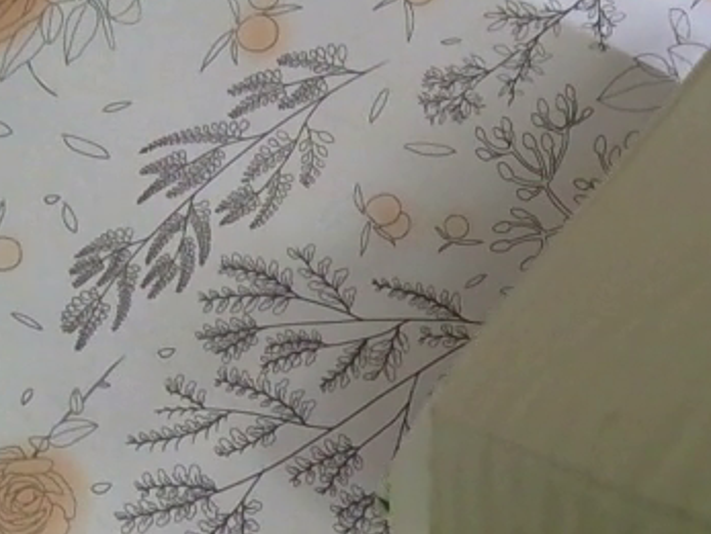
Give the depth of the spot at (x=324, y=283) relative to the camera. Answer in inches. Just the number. 8.5
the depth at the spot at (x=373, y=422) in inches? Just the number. 8.2
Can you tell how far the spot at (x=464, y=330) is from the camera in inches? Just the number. 8.5
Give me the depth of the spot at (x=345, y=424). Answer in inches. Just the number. 8.2
